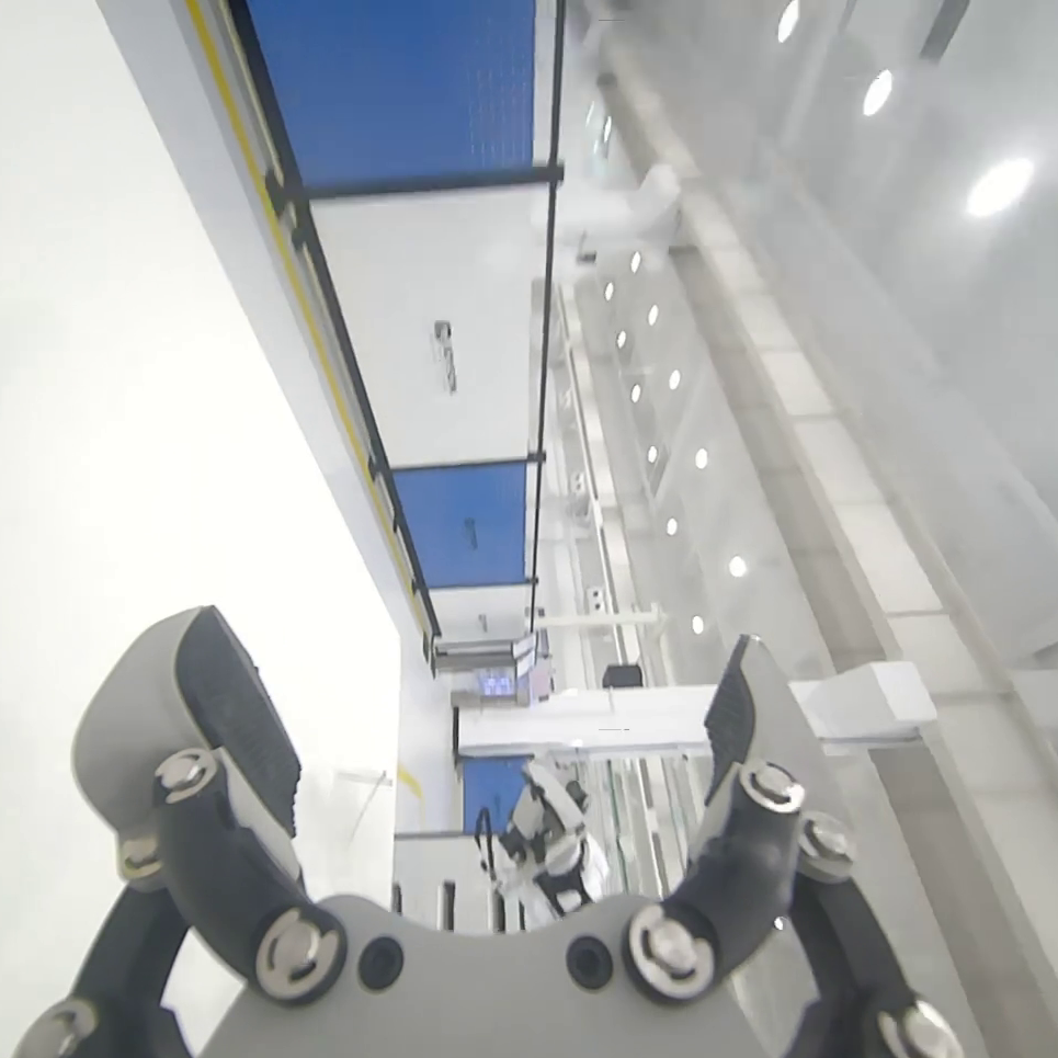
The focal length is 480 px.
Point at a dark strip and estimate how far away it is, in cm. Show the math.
Position in the image: (539, 174)
Edges: (286, 195), (564, 172)
Span in pixels = √((564 - 286)² + (195 - 172)²) = 279 px
Physical span ≈ 81.8 cm
Distance from the camera = focal length · physical span / span in pixels = 480 · 81.8 / 279 = 140.7 cm
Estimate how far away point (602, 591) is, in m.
5.003
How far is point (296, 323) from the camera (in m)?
1.716
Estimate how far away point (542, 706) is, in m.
3.760
